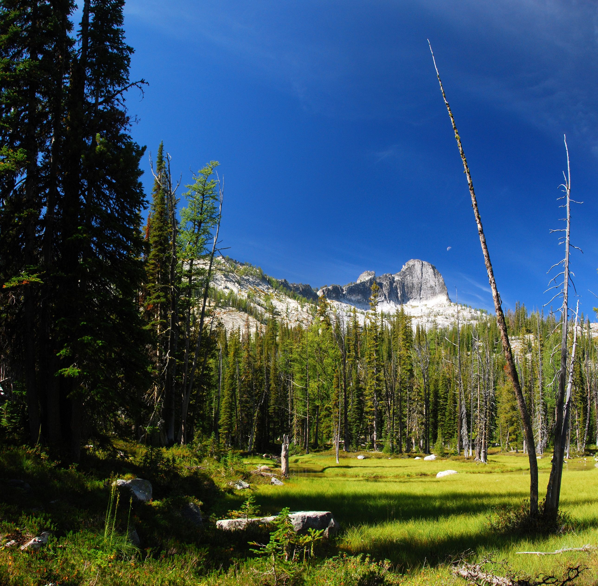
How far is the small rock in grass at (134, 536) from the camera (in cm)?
663.3
